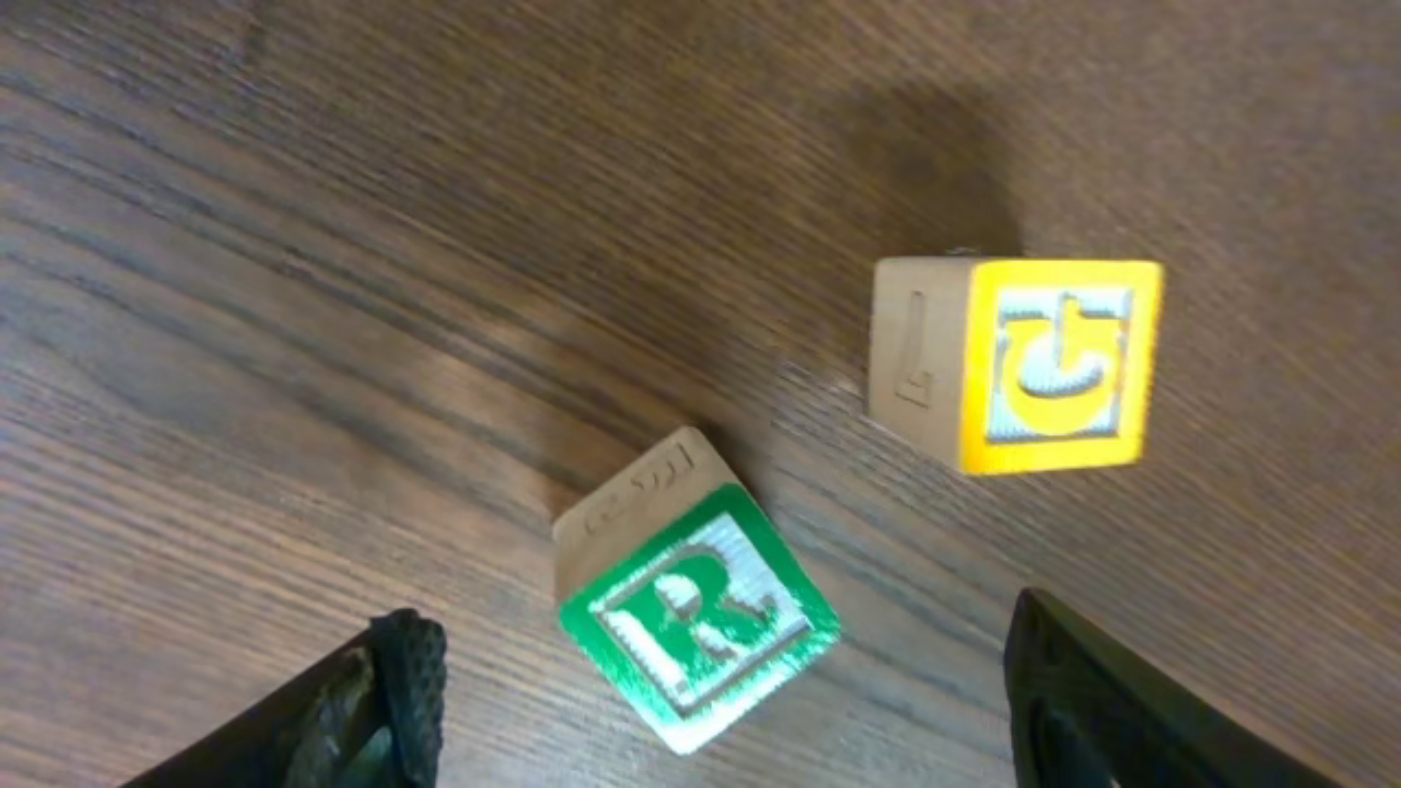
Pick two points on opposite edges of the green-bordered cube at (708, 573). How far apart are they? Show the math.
Actual size ≈ 3.0 cm
Edge pixels: (594, 660), (771, 527)
Apparent size = √((771 − 594)² + (660 − 527)²) = 221 px
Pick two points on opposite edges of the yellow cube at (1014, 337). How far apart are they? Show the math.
Actual size ≈ 3.1 cm
Edge pixels: (1013, 472), (1016, 260)
Apparent size = √((1016 − 1013)² + (472 − 260)²) = 212 px
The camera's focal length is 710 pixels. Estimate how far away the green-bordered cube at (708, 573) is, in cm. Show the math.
Depth = focal length × actual size / apparent size = 710 × 3.0 / 221 = 9.6 cm
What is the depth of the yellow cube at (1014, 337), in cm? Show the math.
Depth = focal length × actual size / apparent size = 710 × 3.1 / 212 = 10.4 cm
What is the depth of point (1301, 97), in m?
0.14
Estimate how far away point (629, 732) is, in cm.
13.4
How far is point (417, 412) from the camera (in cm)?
11.6
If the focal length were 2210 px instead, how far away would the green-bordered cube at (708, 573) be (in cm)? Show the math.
Depth = focal length × actual size / apparent size = 2210 × 3.0 / 221 = 30.0 cm
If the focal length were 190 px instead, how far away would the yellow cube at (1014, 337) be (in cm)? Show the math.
Depth = focal length × actual size / apparent size = 190 × 3.1 / 212 = 2.8 cm
